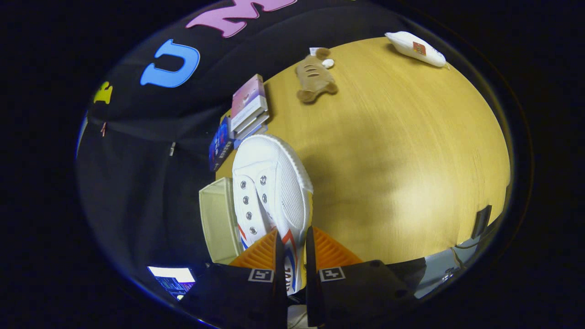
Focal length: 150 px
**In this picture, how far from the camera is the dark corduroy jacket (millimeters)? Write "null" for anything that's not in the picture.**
null

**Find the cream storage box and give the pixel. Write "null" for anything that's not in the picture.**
column 219, row 219

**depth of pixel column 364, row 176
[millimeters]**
292 millimeters

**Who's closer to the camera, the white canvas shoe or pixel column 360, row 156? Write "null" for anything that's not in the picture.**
the white canvas shoe

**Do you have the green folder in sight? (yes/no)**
no

